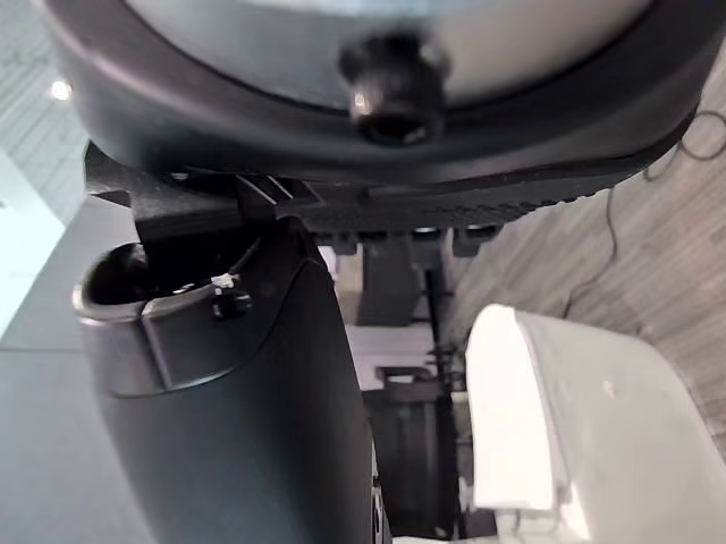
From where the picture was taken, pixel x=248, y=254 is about 6 centimeters away.
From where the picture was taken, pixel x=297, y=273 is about 7 centimeters away.
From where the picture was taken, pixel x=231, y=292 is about 6 centimeters away.
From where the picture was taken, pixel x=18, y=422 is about 109 centimeters away.
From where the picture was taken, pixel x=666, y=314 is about 78 centimeters away.
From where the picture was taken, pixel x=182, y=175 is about 6 centimeters away.
